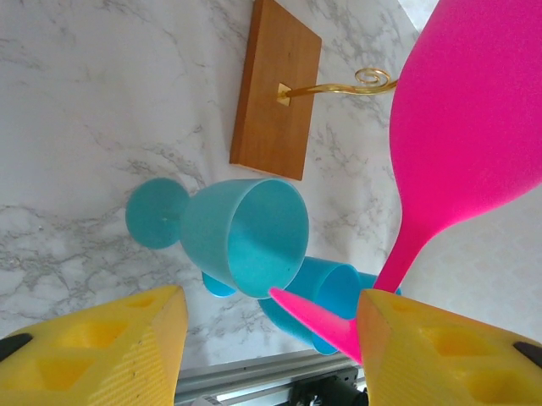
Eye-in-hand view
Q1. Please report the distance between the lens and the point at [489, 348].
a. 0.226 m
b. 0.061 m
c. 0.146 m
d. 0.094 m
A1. b.

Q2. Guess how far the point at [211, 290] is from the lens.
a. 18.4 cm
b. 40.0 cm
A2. b.

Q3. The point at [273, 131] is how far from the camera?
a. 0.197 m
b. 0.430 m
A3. b.

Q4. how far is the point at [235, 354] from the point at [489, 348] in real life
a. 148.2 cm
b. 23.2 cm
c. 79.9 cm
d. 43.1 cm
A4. d.

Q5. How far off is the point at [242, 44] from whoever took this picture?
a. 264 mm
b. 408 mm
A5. b.

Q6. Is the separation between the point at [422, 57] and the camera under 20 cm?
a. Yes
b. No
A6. a.

